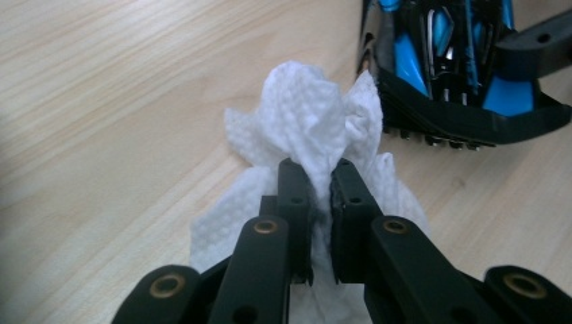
Depth of the spot at (x=346, y=216) from the viewer in cm? ~6.7 cm
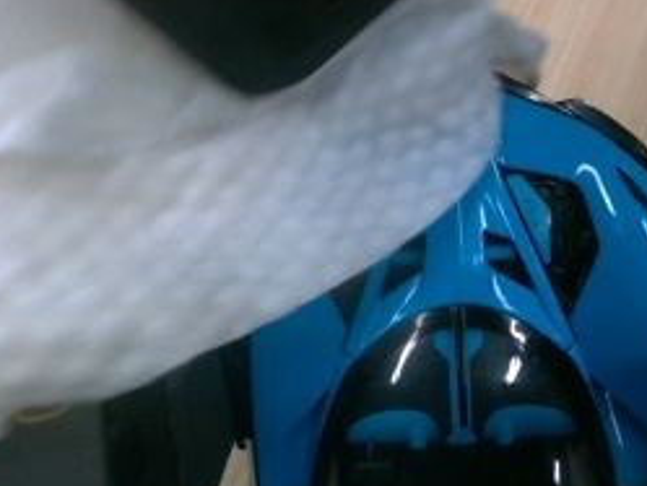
Depth of the spot at (x=224, y=123) from the viewer in cm? ~6.6 cm
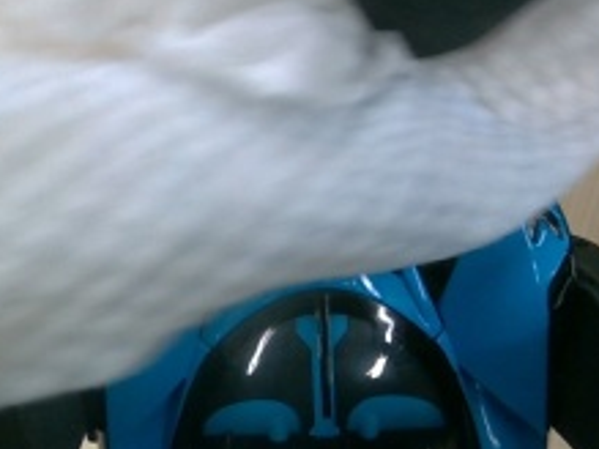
Depth of the blue toy car at pixel (x=332, y=417) from the viewer in cm? ~7.2 cm
